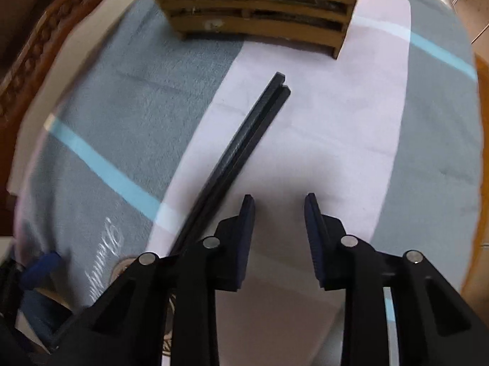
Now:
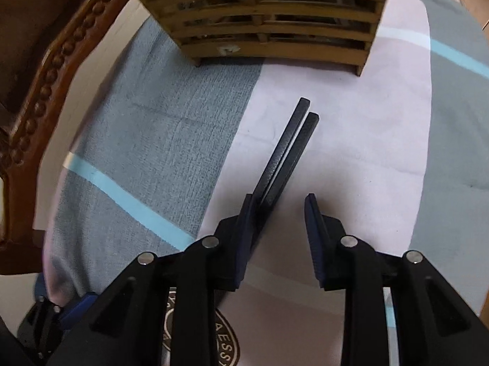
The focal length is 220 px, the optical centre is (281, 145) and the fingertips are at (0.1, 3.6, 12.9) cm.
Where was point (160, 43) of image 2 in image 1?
[151, 17]
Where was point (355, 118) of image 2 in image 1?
[328, 97]
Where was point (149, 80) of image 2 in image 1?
[135, 50]
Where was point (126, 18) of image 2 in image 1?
out of view
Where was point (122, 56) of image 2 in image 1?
[113, 28]
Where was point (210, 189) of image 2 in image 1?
[179, 153]
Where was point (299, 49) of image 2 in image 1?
[279, 28]
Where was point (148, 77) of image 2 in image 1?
[135, 49]
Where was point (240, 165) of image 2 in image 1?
[211, 132]
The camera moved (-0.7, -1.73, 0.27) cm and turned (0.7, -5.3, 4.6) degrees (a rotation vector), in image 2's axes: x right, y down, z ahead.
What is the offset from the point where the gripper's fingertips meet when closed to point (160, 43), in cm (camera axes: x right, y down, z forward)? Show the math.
In image 1: (151, 17)
Lens distortion: too large to triangulate
Depth ≈ 18.3 cm
Right of the camera ≈ -12.4 cm
Down from the camera ≈ -10.5 cm
Offset = (right, down, depth) - fingertips = (-12.4, -10.5, 18.3) - (0.1, 3.6, 12.9) = (-12.5, -14.1, 5.4) cm
Would closing now pinch that exact spot? no
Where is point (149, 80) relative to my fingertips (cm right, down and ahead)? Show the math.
In image 1: (135, 50)
Lens distortion: too large to triangulate
Depth ≈ 17.6 cm
Right of the camera ≈ -12.6 cm
Down from the camera ≈ -6.3 cm
Offset = (right, down, depth) - fingertips = (-12.6, -6.3, 17.6) - (0.1, 3.6, 12.9) = (-12.7, -9.9, 4.7) cm
Would closing now pinch that exact spot? no
